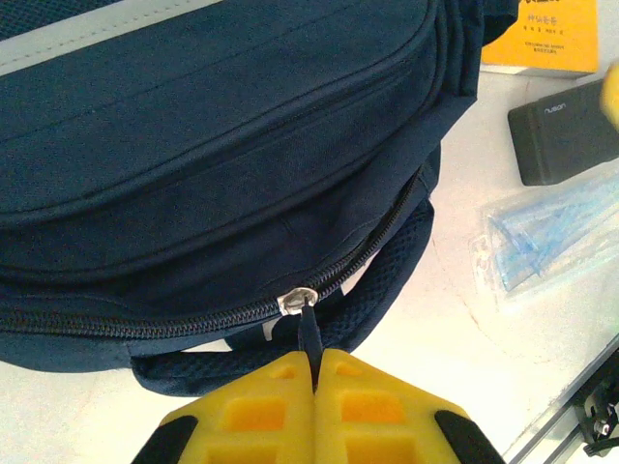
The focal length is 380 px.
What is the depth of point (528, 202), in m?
0.324
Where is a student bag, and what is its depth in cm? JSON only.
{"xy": [213, 145], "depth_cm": 15.3}
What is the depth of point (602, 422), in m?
0.361
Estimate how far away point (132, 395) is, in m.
0.198
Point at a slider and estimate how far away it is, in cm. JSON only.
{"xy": [293, 302], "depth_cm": 13.1}
